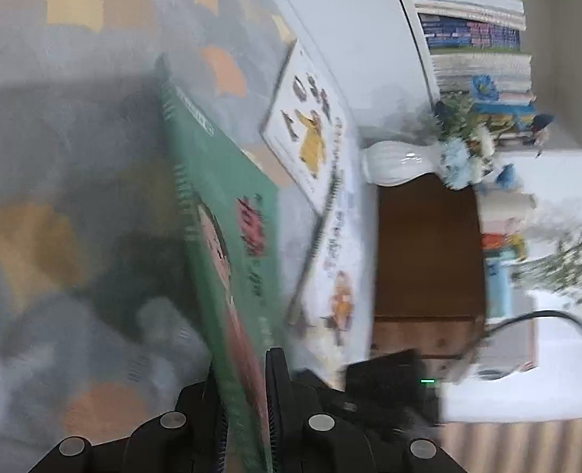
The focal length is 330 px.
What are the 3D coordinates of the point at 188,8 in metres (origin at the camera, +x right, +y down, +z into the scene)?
(-0.075, -0.189, 0.213)

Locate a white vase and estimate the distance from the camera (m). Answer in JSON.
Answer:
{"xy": [398, 162], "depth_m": 0.614}

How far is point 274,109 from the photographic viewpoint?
1.039 feet

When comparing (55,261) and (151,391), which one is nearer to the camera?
(55,261)

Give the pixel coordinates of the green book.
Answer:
(220, 237)

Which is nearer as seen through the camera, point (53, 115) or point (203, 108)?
point (53, 115)

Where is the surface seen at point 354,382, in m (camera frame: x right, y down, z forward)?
(0.063, 0.135, 0.286)

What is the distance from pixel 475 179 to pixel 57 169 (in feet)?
2.179

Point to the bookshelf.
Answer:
(494,12)

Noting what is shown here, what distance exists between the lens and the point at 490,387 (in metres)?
1.391

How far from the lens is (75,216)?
13.1cm

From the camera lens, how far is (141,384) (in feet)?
0.498

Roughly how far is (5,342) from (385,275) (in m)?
0.656

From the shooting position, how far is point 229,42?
262mm

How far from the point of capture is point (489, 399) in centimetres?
137.1

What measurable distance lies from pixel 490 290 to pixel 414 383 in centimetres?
50.2

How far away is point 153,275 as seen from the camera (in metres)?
0.170

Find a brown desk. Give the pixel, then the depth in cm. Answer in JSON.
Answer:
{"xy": [424, 248], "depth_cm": 65.6}

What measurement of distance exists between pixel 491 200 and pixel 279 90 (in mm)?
626

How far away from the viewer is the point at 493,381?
1.398 m
